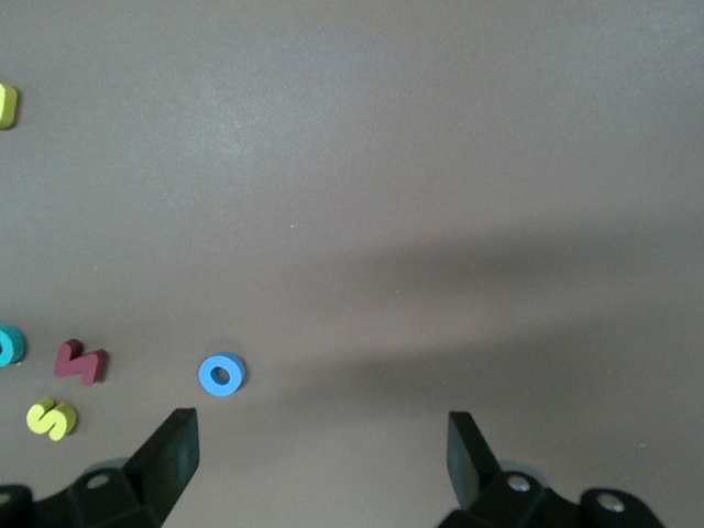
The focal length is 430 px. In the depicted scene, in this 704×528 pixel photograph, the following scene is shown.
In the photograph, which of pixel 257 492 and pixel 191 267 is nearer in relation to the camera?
pixel 191 267

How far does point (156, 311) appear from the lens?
24.7 cm

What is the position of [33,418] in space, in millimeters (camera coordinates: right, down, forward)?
(-194, 92, 255)

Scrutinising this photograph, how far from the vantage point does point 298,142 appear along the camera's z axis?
0.227m

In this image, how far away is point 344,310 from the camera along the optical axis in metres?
0.242

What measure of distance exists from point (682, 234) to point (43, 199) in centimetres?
35.2

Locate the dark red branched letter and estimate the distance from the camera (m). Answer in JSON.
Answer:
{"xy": [83, 361], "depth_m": 0.246}

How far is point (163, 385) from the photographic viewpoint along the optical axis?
0.835ft

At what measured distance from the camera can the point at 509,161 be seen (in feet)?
0.732

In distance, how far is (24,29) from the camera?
22.3 cm

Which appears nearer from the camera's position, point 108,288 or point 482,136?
point 482,136

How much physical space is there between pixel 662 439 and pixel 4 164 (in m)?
0.407

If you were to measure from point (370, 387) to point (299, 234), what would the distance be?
98mm

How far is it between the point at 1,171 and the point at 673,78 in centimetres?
36.1

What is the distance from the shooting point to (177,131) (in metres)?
0.228

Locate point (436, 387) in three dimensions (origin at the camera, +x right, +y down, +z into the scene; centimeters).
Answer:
(4.7, 7.1, 24.7)

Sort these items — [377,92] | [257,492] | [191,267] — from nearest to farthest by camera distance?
[377,92]
[191,267]
[257,492]

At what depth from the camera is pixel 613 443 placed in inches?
9.78
